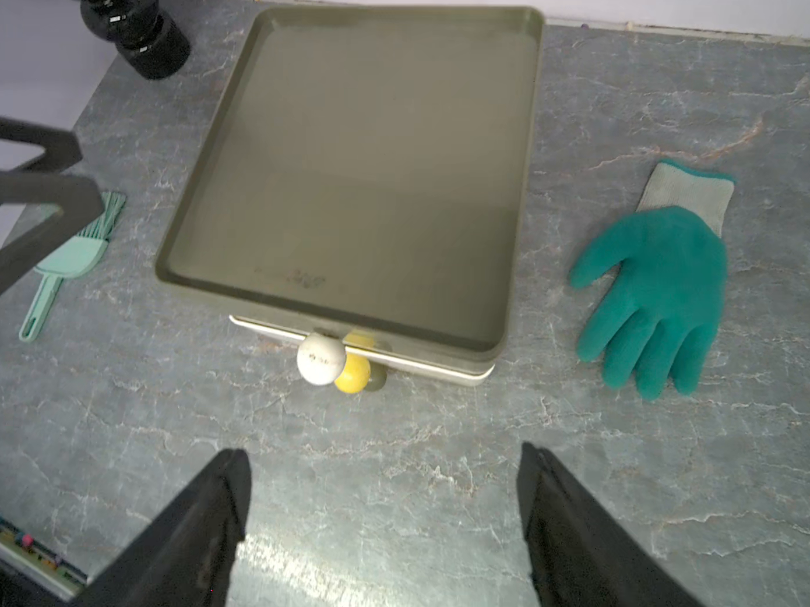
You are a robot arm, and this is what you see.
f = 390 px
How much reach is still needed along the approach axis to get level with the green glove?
0.240m.

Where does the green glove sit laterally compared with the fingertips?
Right 0.245m.

